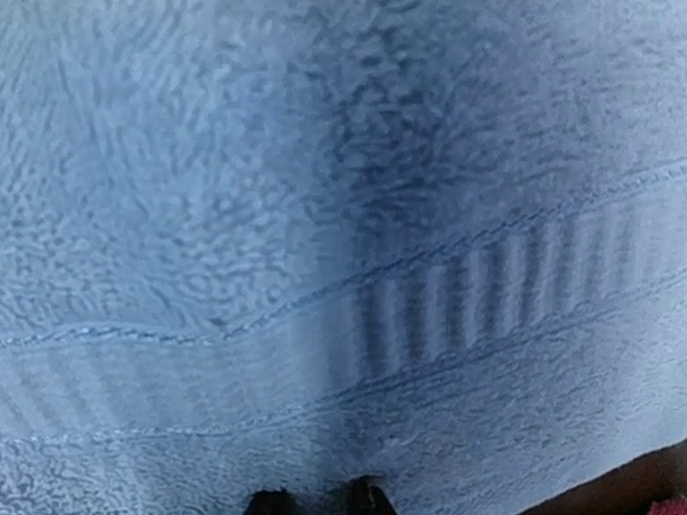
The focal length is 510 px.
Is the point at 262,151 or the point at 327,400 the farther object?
the point at 327,400

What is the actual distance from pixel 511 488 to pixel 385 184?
8.4 centimetres

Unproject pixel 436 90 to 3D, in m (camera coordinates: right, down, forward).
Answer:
(0.012, -0.021, 0.063)

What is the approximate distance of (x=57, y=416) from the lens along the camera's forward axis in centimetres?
7.1

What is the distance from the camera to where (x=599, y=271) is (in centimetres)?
8.4

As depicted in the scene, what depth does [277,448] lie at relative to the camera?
0.277 ft

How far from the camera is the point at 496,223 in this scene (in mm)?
74

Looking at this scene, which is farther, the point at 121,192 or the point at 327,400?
the point at 327,400

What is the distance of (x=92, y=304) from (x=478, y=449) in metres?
0.079

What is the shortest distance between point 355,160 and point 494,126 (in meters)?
0.020

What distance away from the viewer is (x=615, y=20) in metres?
0.063

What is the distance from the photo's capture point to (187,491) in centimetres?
8.3

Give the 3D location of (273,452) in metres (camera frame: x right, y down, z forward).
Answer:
(-0.012, 0.034, 0.084)

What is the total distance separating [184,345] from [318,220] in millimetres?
27

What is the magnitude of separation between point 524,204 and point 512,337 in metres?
0.026

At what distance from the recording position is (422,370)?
0.279 feet

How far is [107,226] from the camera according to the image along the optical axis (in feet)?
0.204

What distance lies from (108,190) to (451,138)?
4.6 centimetres

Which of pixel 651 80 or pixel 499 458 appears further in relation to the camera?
pixel 499 458

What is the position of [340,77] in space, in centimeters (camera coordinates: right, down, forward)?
(0.0, -2.2, 6.0)

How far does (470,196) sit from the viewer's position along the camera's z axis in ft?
0.233
